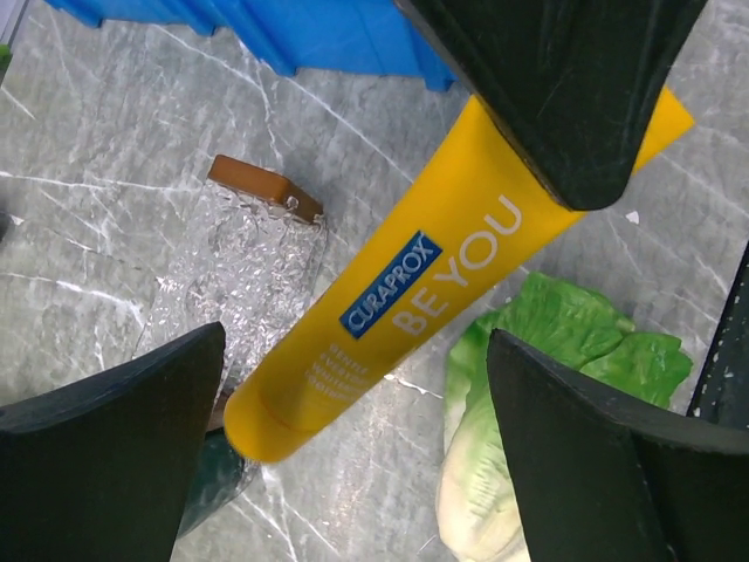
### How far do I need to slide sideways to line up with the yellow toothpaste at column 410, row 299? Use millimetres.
15 to the right

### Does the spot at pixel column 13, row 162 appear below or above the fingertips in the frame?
above

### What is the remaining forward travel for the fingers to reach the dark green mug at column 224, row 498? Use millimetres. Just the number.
12

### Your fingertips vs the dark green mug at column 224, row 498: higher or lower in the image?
higher

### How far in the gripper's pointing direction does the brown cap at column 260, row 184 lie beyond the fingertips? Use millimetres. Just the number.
165

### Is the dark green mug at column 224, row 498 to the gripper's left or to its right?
left

